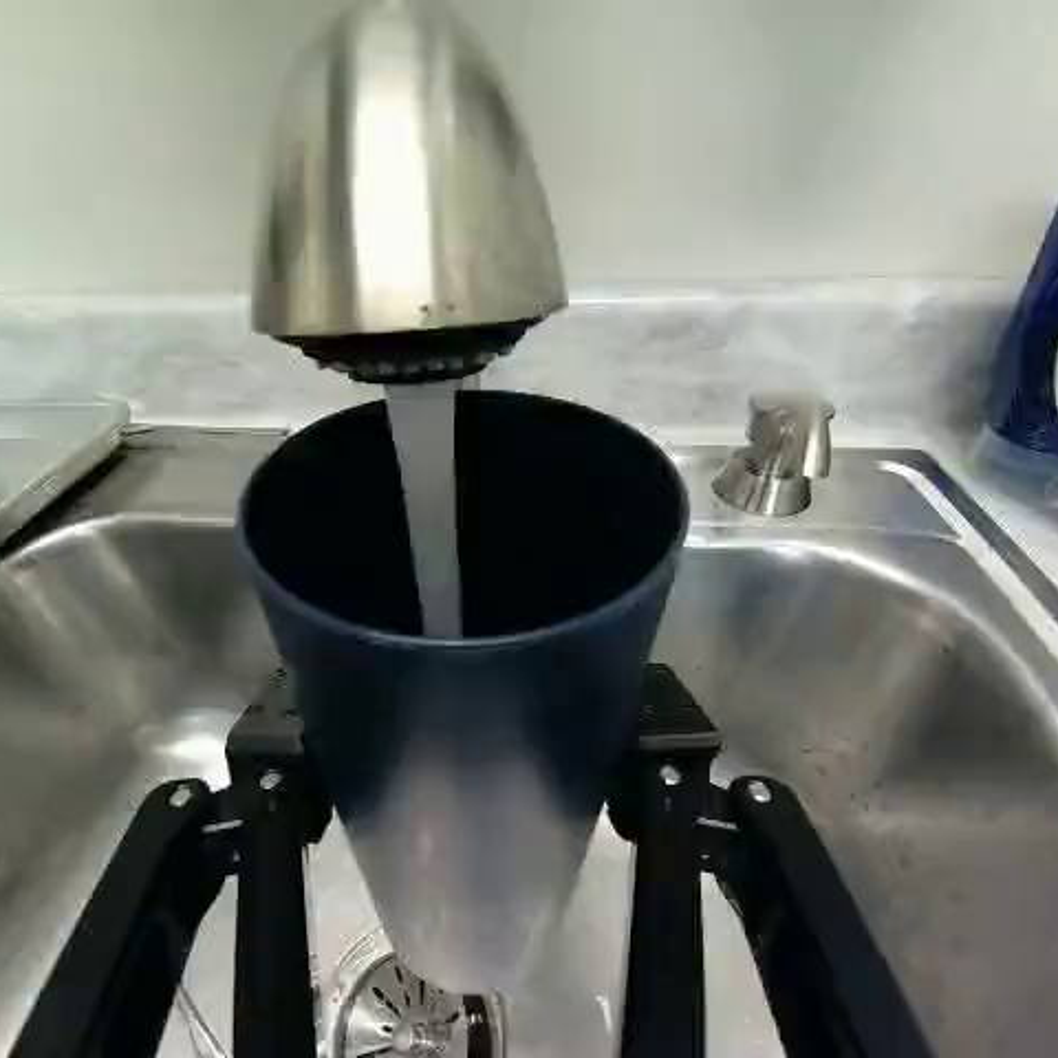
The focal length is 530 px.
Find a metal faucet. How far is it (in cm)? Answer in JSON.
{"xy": [408, 186], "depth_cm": 7.5}
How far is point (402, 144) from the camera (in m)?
0.076
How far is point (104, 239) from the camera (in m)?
0.376
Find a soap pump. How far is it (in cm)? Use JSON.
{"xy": [776, 452], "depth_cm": 28.3}
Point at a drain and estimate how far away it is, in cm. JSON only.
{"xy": [395, 1010], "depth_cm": 31.1}
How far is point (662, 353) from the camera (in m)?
0.350
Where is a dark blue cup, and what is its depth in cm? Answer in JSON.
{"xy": [468, 761], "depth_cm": 8.1}
